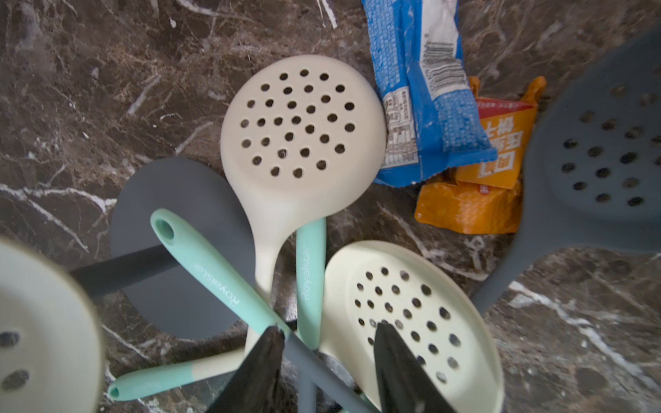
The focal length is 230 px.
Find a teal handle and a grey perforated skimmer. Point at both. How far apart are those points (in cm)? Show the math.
Teal handle: pixel (189, 247), depth ≈ 13.6 cm
Grey perforated skimmer: pixel (593, 154), depth ≈ 11.7 cm
Offset across the image ≈ 22.1 cm
Depth offset = 13.6 − 11.7 = 1.9 cm
Straight-line distance = √(offset across the image² + depth offset²) = √(22.1² + 1.9²) = 22.2 cm
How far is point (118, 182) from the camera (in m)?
0.20
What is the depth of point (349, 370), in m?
0.16
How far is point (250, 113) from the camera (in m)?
0.14
